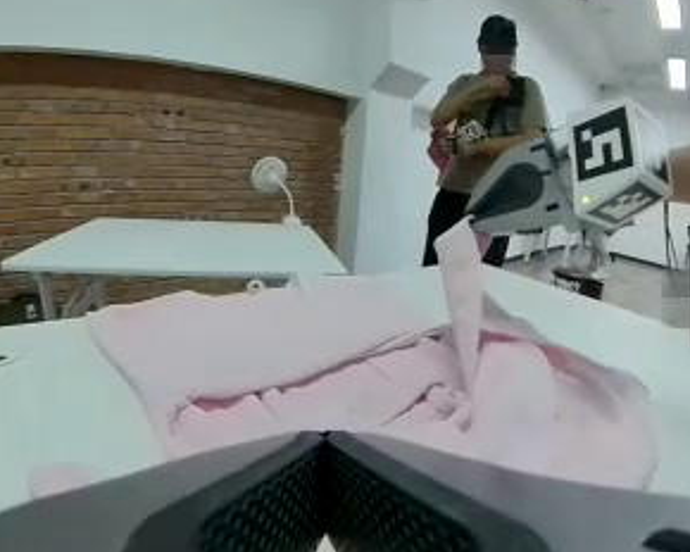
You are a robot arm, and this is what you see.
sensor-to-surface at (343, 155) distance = 2.25 m
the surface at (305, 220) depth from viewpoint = 2.22 m
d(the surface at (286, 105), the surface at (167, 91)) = 0.68 m
